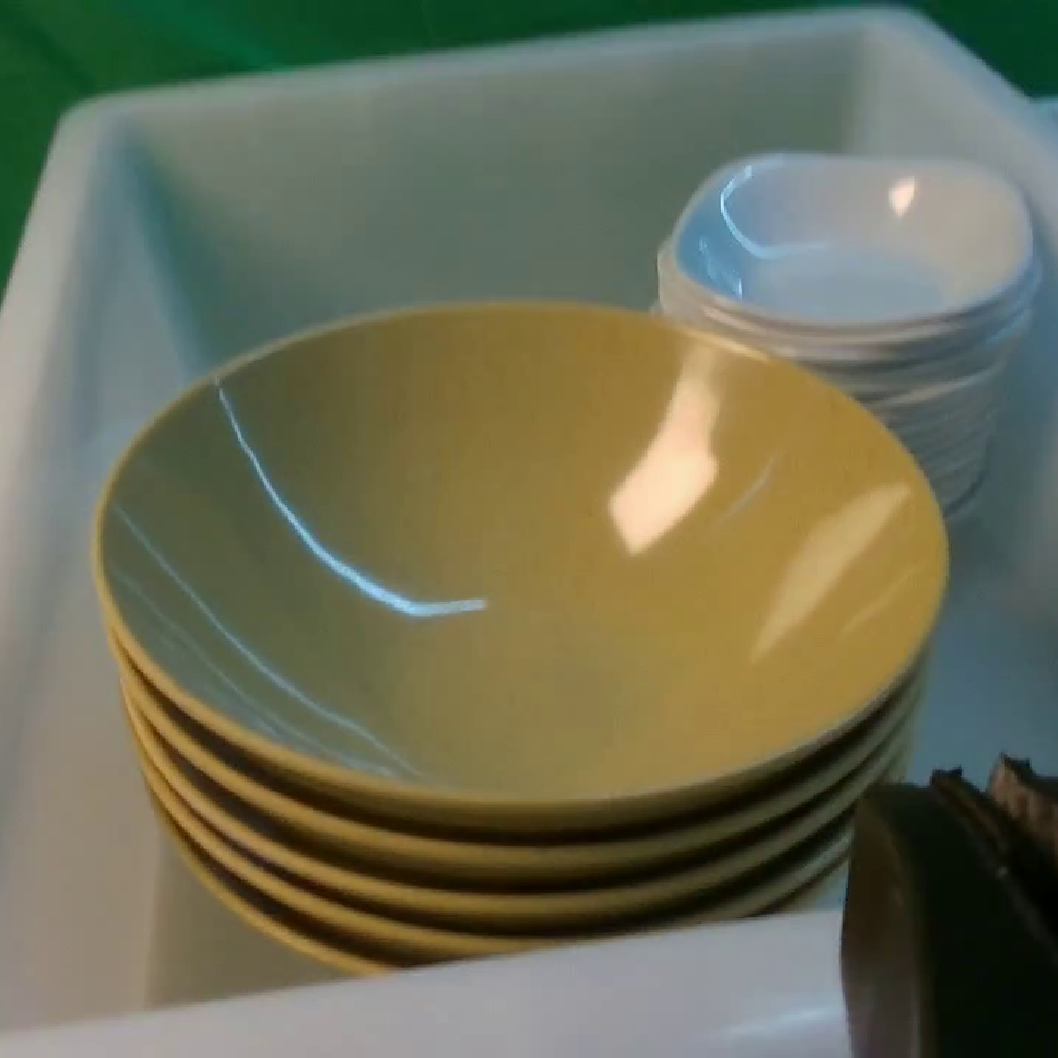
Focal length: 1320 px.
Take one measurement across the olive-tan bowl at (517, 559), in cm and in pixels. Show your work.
Real size: about 21.5 cm
Opposite edges: (94, 567), (947, 567)
Apparent size = 947 - 94 = 853 px
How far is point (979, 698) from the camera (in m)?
0.480
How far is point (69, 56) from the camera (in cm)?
64.9
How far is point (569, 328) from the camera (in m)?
0.438
